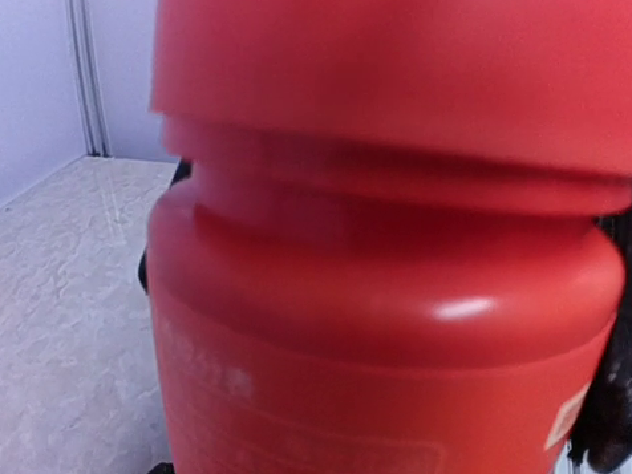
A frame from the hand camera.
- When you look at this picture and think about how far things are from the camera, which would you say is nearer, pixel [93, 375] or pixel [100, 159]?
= pixel [93, 375]
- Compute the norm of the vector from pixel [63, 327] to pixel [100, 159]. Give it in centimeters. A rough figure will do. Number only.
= 44
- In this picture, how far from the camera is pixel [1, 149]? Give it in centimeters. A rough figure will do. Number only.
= 60
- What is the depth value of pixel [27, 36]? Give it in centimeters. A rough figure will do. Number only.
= 60
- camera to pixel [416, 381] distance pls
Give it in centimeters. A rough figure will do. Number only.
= 4
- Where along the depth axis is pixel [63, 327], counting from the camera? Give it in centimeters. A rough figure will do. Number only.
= 37
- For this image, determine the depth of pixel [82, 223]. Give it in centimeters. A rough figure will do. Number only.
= 54
